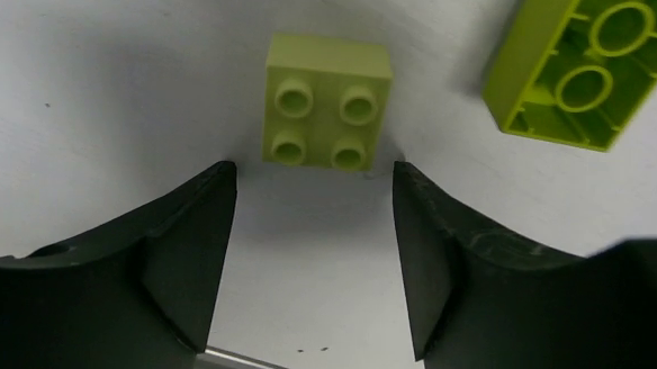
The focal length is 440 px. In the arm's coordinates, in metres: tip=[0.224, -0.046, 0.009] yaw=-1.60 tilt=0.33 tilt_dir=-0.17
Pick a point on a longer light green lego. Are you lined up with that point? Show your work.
Longer light green lego: pixel (596, 6)
Spot straight below the gripper: (312, 170)
Offset right in the image ≈ 0.066 m
Offset up in the image ≈ 0.063 m
Image right, in the arm's axes = (cos(yaw), sin(yaw)) = (cos(-1.60), sin(-1.60)) = (-0.029, -1.000)
Image up, in the arm's axes = (-sin(yaw), cos(yaw)) = (1.000, -0.029)
Move = offset right × image right + offset up × image up = 0.066 × (-0.029, -1.000) + 0.063 × (1.000, -0.029) = (0.061, -0.068) m
Goal = tip + move = (0.224, -0.046) + (0.061, -0.068) = (0.285, -0.114) m
Length of the move = √(0.061² + (-0.068)²) = 0.091 m
Lined up (within 0.02 m)? 0.091 ≥ 0.02, so no
